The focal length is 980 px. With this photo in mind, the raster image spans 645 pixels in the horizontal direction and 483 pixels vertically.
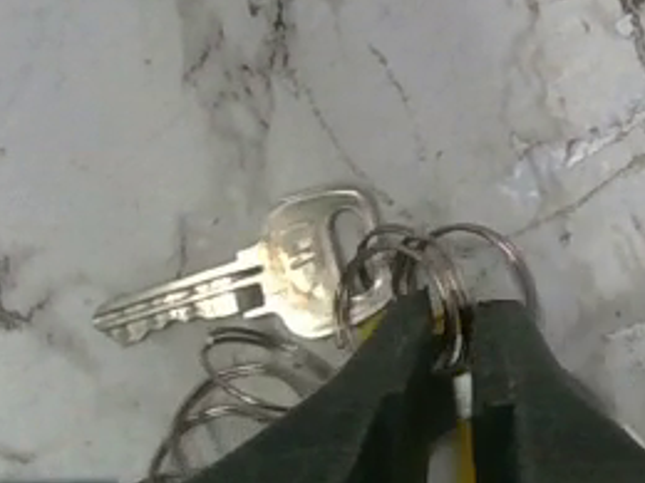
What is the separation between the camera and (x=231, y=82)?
0.18 m

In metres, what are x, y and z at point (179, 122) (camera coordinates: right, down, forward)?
(-0.025, -0.021, 0.180)

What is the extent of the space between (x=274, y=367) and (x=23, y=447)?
47 mm

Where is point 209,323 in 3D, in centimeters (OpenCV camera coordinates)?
(-1.9, 1.4, 17.5)

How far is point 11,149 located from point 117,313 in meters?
0.04

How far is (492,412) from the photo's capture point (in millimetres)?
96

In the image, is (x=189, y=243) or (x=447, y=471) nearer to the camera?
(x=447, y=471)

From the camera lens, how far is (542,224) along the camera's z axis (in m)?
0.16

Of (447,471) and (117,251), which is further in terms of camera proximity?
(117,251)

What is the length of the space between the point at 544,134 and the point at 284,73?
0.05 metres

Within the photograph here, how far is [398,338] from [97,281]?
0.08 metres

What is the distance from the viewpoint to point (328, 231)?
0.557 ft

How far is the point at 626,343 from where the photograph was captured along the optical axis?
0.510 ft

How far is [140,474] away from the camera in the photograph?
176 mm

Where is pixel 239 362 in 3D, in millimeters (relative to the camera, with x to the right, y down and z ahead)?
(-13, 21, 173)

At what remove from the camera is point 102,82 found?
18.5cm

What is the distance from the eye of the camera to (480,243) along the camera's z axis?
164 millimetres

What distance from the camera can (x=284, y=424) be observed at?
0.10m

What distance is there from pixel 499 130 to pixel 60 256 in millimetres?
81

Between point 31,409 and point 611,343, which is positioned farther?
point 31,409

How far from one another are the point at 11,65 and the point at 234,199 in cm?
5.0
